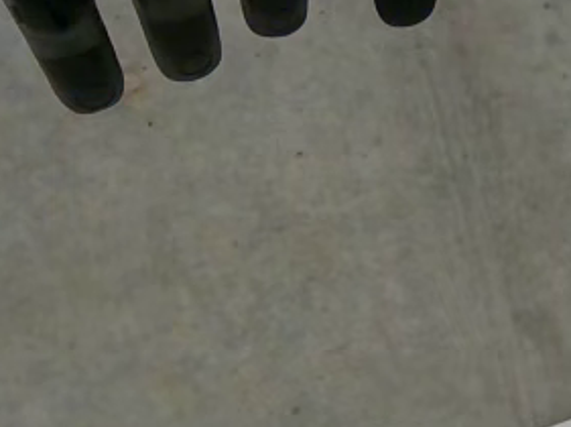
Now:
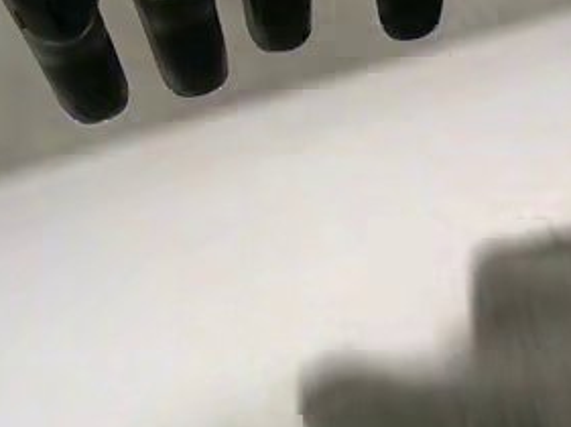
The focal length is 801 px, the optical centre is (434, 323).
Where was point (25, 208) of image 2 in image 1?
out of view
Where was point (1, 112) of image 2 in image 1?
out of view
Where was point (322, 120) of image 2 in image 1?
out of view
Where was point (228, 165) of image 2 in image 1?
out of view
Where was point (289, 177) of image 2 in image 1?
out of view
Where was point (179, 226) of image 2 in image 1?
out of view
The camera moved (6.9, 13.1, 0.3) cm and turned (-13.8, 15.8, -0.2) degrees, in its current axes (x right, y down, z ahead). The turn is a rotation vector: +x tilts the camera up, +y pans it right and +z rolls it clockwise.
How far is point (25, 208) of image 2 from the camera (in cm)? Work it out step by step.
In image 1: out of view, so can't triangulate
Depth ≈ 63.0 cm
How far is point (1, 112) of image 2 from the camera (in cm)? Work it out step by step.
In image 1: out of view, so can't triangulate
Depth ≈ 68.7 cm
